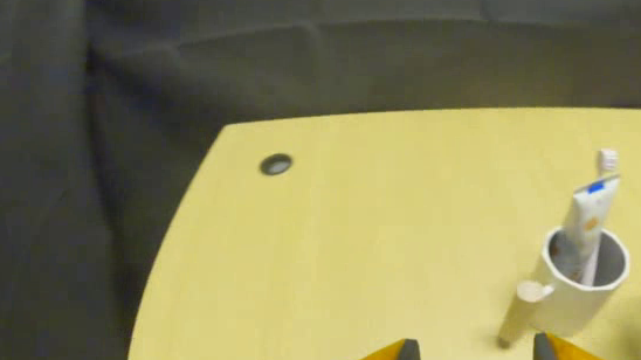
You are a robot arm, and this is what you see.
Guess how far the side handle at [526, 310] is from the lens. Measure in cm.
=> 25.9 cm
Let me know the depth of the yellow wooden table at [316, 284]. Measure in cm.
=> 44.9 cm
Could you tell me how far apart the side handle at [526, 310] and the toothpaste tube at [585, 220] really are (cm)?
=> 10.4 cm
Measure point [321, 49] to point [501, 170], straight line. Measure in cm.
=> 46.6 cm
What's the camera's distance to the white cup at [579, 307] (cm)?
=> 27.1 cm
Distance from the yellow wooden table at [316, 284] to the white cup at [579, 307] (cm)?
=> 30.3 cm
i need the depth for the toothpaste tube at [585, 220]
Measure in cm.
=> 25.4 cm
For this image, determine the depth of point [321, 49]. Measure in cm.
=> 75.6 cm
